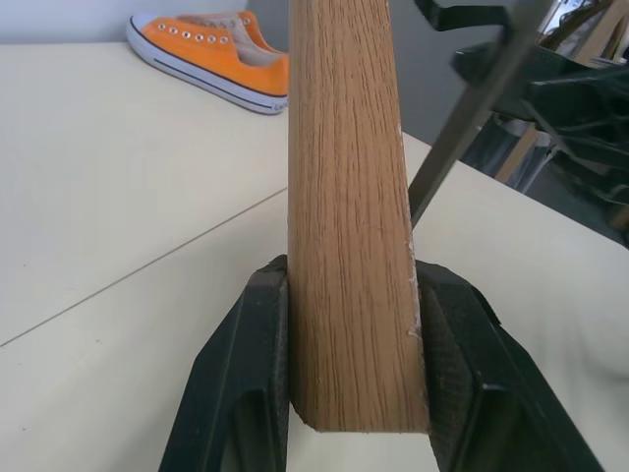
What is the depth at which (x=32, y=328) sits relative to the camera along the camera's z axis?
201 millimetres

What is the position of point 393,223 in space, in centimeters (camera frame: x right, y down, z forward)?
(1.8, -0.3, 8.3)

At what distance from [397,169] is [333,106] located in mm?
23

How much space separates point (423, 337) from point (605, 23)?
4.470 feet

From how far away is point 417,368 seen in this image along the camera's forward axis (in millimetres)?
73

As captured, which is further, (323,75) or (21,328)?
(21,328)

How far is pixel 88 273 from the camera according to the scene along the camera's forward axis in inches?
9.36

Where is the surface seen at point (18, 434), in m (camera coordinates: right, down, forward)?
(-0.122, 0.082, 0.160)

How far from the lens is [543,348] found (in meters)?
0.324

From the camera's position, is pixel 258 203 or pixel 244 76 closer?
pixel 258 203

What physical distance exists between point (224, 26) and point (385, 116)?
51.8cm

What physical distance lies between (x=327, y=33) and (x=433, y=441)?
9.9cm

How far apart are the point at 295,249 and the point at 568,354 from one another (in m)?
0.346

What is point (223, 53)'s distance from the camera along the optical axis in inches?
19.81

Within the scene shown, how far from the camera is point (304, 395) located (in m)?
0.075

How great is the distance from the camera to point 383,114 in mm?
95

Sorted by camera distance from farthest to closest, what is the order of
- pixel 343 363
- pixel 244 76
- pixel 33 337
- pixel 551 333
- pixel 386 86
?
pixel 244 76, pixel 551 333, pixel 33 337, pixel 386 86, pixel 343 363

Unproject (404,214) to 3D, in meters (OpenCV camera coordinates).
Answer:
(0.020, -0.005, 0.084)

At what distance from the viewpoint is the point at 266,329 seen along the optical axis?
0.067 metres

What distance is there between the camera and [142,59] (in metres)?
0.521

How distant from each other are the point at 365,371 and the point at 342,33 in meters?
0.085

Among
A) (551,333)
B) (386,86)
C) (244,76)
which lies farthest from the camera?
(244,76)

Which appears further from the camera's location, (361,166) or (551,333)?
(551,333)
